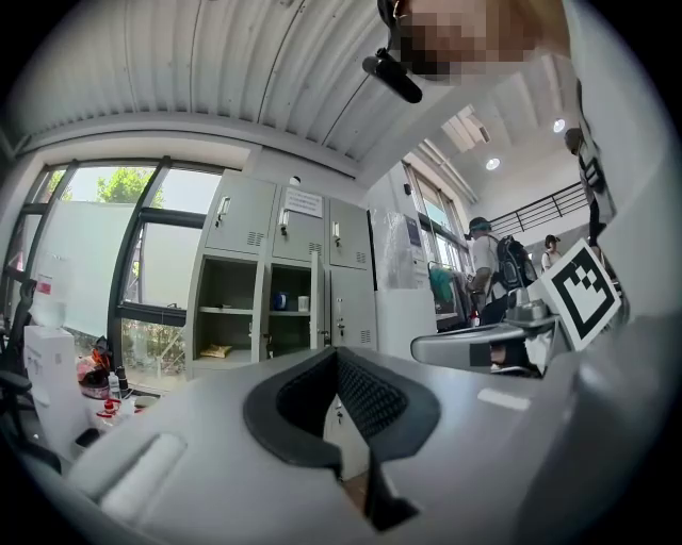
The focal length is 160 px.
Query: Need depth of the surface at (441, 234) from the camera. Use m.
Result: 3.61 metres
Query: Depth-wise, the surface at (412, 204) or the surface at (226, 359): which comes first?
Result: the surface at (226, 359)
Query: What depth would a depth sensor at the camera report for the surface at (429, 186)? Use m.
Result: 4.59 metres
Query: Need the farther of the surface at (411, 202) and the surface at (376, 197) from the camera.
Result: the surface at (411, 202)
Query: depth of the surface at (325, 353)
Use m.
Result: 0.09 metres
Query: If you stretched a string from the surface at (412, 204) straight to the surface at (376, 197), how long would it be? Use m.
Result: 0.95 metres
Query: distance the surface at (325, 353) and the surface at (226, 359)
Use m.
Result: 0.69 metres
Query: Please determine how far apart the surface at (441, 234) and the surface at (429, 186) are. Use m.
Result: 2.17 metres
